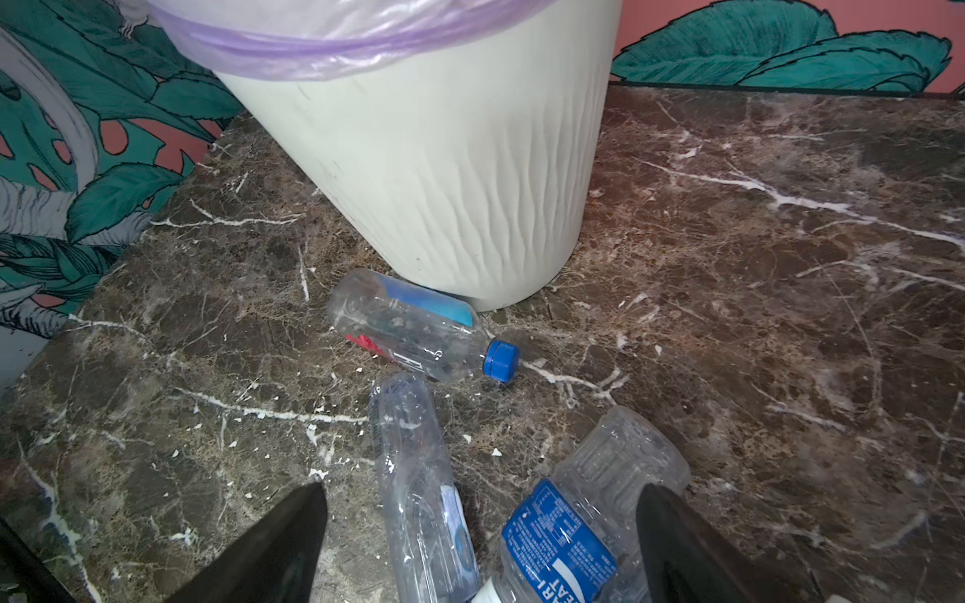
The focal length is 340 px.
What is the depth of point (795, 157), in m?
0.344
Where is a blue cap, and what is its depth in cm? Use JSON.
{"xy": [500, 363], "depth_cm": 27.4}
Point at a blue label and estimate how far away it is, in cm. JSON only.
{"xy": [564, 560], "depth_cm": 19.7}
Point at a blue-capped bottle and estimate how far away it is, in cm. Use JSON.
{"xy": [420, 327], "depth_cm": 28.6}
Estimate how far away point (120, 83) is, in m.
0.516
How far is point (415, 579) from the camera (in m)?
0.220
